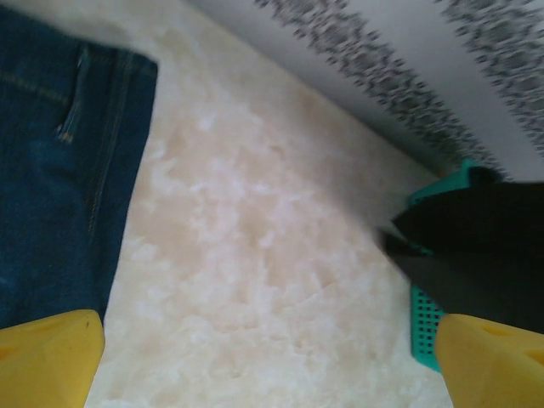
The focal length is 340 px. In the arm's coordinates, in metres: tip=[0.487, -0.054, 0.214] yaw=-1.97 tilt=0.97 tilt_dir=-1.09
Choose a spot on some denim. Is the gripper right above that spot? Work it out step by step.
Denim: pixel (76, 97)
Spot straight below the gripper: (88, 304)
Error right in the image ≈ -0.030 m
Error up in the image ≈ 0.127 m
Image right, in the arm's axes = (cos(yaw), sin(yaw)) = (cos(-1.97), sin(-1.97)) = (-0.389, -0.921)
Image up, in the arm's axes = (-sin(yaw), cos(yaw)) = (0.921, -0.389)
Move = error right × image right + error up × image up = -0.030 × (-0.389, -0.921) + 0.127 × (0.921, -0.389) = (0.129, -0.022) m
New position = tip + move = (0.487, -0.054) + (0.129, -0.022) = (0.616, -0.076) m
Length of the move = √(0.129² + (-0.022)²) = 0.131 m
Lined up (within 0.02 m)? 0.131 ≥ 0.02, so no
